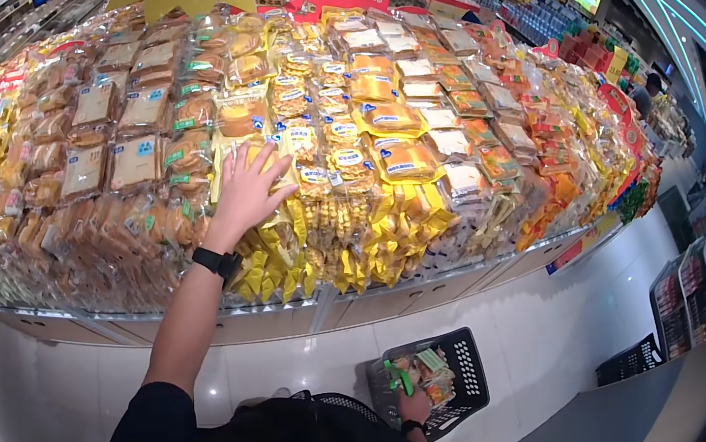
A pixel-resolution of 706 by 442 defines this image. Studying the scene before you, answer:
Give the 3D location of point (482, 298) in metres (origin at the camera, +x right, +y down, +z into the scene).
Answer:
(0.811, 0.479, 1.712)

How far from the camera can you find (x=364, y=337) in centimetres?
153.3

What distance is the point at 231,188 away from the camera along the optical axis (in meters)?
0.453

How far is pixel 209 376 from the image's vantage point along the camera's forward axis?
1.244m

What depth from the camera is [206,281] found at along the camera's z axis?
37.8 cm

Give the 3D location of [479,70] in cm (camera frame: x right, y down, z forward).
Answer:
(42.4, -46.0, 81.8)

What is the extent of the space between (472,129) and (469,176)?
0.169 m

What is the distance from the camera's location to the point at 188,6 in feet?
2.211

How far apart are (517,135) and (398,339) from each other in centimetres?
120.6

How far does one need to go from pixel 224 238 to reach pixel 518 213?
75.2 cm

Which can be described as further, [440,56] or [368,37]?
[440,56]

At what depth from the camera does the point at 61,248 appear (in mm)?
399

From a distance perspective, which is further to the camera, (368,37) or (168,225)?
(368,37)

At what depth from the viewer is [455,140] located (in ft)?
2.162

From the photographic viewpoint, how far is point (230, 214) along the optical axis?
43.0 cm

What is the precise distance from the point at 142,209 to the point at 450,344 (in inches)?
51.45

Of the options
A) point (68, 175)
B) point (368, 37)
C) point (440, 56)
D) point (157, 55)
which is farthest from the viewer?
point (440, 56)

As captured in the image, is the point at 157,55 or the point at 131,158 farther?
the point at 157,55

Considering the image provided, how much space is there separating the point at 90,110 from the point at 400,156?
0.726 meters

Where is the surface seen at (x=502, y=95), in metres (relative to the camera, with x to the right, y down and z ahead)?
(0.453, -0.350, 0.757)

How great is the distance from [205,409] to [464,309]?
4.877ft

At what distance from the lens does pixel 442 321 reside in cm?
162.1

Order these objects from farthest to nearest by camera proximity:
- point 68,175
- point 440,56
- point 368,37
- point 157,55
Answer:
point 440,56 > point 368,37 > point 157,55 > point 68,175
